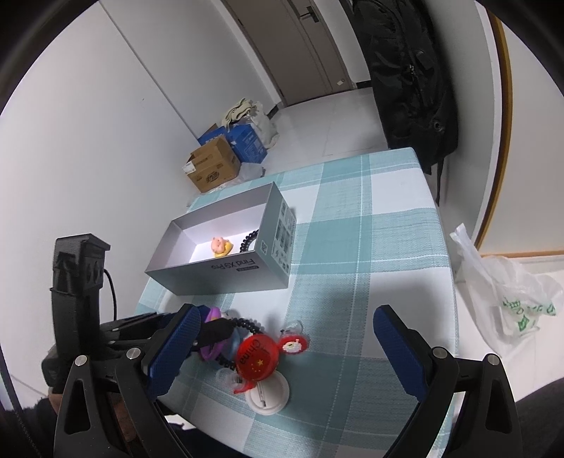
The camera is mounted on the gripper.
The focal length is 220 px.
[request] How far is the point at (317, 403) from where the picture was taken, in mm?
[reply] 130 millimeters
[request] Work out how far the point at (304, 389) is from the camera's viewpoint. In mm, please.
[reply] 142 millimeters
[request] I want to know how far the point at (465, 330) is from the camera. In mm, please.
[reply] 393 millimeters
